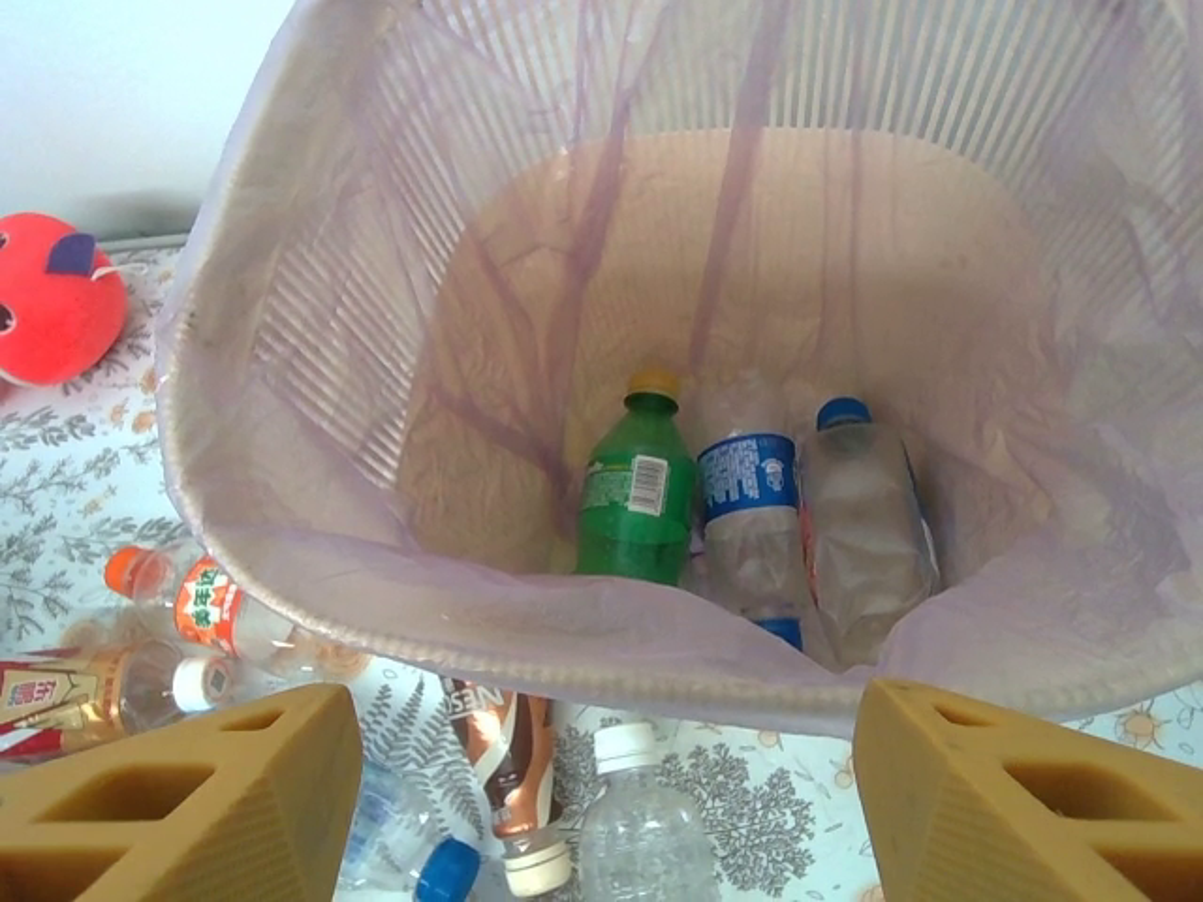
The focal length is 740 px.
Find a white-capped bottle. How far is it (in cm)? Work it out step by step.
Pixel: (645, 846)
Edge pixels: (587, 812), (698, 812)
Size in pixels = 698 - 587 = 111 px
Actual size: about 5.7 cm
Depth = focal length * actual size / size in pixels = 740 * 5.7 / 111 = 38.0 cm
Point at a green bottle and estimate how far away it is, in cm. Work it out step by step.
Pixel: (636, 498)
Edge pixels: (589, 467), (693, 480)
Size in pixels = sqrt((693 - 589)^2 + (480 - 467)^2) = 105 px
Actual size: about 5.8 cm
Depth = focal length * actual size / size in pixels = 740 * 5.8 / 105 = 40.9 cm
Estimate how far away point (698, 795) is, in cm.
38.4
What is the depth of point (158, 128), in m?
0.572
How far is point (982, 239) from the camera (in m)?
0.293
